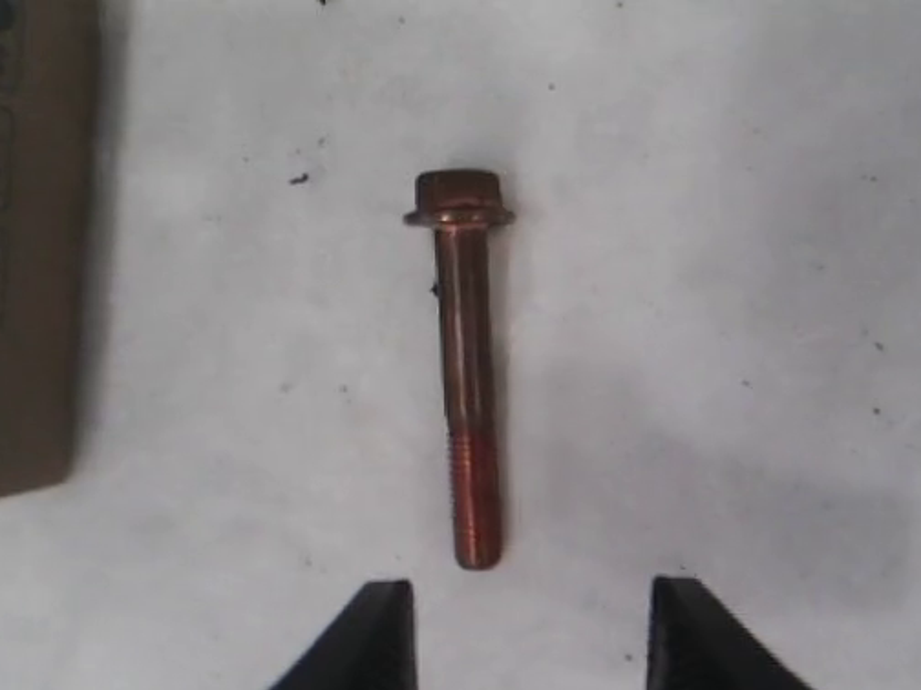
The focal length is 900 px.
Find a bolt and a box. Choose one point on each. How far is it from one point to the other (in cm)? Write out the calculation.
Bolt: pixel (466, 365), depth ≈ 17.9 cm
Box: pixel (8, 274), depth ≈ 17.7 cm
Gap in the image plane ≈ 9.0 cm
Depth gap = 17.9 − 17.7 = 0.2 cm
Straight-line distance = √(gap in the image plane² + depth gap²) = √(9.0² + 0.2²) = 9.0 cm
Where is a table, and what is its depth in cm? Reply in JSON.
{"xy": [848, 274], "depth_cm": 16.7}
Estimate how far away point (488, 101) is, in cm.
18.1
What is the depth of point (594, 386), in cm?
18.0
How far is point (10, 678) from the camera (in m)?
0.221
